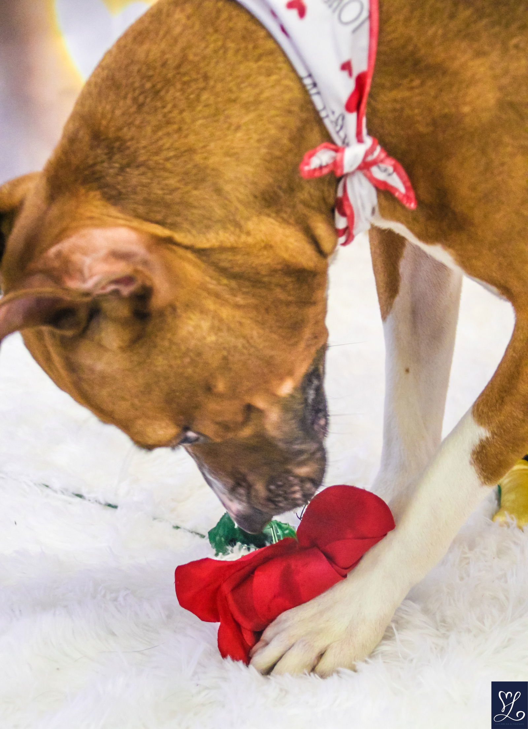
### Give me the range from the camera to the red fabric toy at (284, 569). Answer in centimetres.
Approx. 81.3 centimetres

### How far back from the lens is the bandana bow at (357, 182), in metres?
Approx. 0.761 metres

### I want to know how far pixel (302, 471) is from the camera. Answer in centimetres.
Approx. 85.3 centimetres

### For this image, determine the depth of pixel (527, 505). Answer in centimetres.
Approx. 94.4 centimetres

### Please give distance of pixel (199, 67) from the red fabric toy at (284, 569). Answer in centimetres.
Approx. 32.8 centimetres

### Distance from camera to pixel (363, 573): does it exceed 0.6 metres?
Yes

